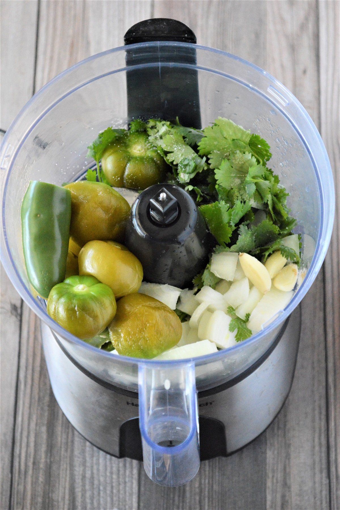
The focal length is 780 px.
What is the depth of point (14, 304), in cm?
63.0
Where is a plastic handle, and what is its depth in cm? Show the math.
Location: (169, 423)
Endpoints: (165, 367), (172, 486)
Apparent size = √((172 − 165)² + (486 − 367)²) = 119 px
Actual size ≈ 6.9 cm
Distance from the camera = focal length × actual size / apparent size = 780 × 6.9 / 119 = 45.2 cm
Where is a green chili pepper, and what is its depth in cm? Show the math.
Location: (46, 233)
Endpoints: (45, 298), (46, 182)
Apparent size = √((46 − 45)² + (298 − 182)²) = 116 px
Actual size ≈ 7.4 cm
Distance from the camera = focal length × actual size / apparent size = 780 × 7.4 / 116 = 49.8 cm
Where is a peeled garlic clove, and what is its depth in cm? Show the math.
Location: (256, 272)
Endpoints: (241, 253), (269, 289)
Apparent size = √((269 − 241)² + (289 − 253)²) = 46 px
Actual size ≈ 3.0 cm
Distance from the camera = focal length × actual size / apparent size = 780 × 3.0 / 46 = 50.9 cm
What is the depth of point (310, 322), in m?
0.618
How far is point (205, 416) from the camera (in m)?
0.541
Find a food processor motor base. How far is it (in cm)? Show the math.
Location: (214, 404)
Endpoints: (61, 406), (288, 392)
Apparent size = √((288 − 61)² + (406 − 392)²) = 227 px
Actual size ≈ 16.3 cm
Distance from the camera = focal length × actual size / apparent size = 780 × 16.3 / 227 = 56.0 cm
